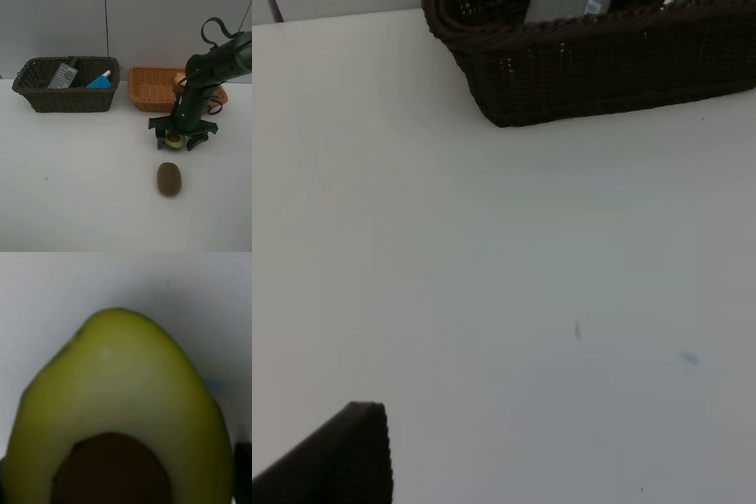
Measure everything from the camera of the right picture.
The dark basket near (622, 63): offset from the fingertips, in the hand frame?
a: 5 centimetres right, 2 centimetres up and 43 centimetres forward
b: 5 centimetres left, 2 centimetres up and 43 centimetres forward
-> a: 5 centimetres right, 2 centimetres up and 43 centimetres forward
